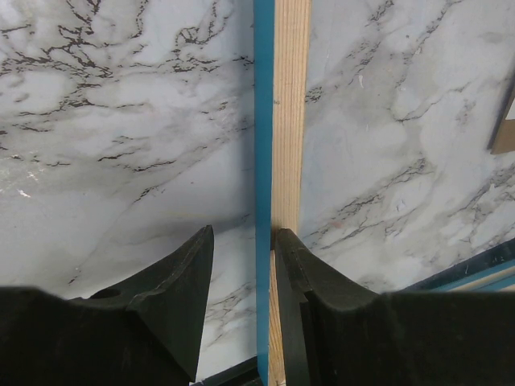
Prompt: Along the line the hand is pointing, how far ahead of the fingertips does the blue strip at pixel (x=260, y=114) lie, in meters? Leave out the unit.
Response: 0.033

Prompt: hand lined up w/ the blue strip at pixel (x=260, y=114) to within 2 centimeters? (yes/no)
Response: No

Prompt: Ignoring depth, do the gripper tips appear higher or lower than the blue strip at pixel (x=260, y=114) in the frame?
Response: Lower

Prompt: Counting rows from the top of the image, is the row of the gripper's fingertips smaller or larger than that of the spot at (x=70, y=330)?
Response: Smaller

